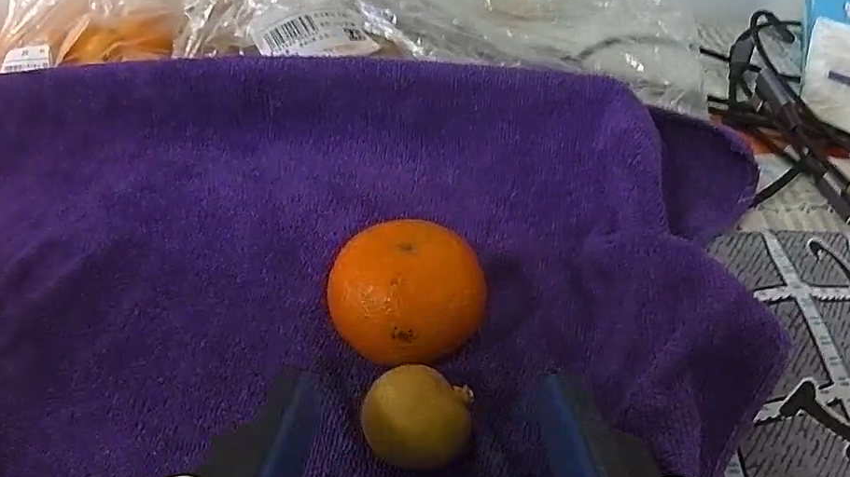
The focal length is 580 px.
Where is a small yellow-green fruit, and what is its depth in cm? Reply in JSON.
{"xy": [418, 416], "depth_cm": 12.2}
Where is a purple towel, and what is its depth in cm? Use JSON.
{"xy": [194, 197], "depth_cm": 20.7}
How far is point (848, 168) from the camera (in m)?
0.216
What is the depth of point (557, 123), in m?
0.196
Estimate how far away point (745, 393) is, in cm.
11.3
